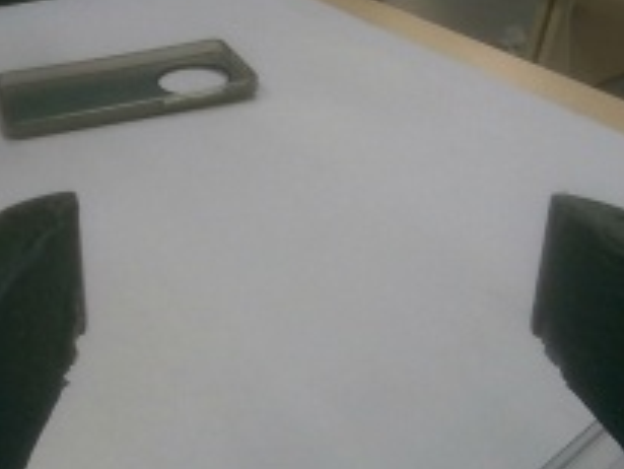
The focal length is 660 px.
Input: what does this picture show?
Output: a white surface with a grey phone case lying at the upper left, seen between two dark gripper fingers, with a light wooden edge at the top right.
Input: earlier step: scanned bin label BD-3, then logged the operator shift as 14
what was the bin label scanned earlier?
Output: it was BD-3
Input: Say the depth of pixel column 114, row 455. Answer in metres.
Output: 0.225 m
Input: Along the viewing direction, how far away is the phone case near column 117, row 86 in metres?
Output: 0.429 m
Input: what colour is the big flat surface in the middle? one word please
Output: white
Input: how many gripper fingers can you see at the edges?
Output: there are two gripper fingers, one on each side.
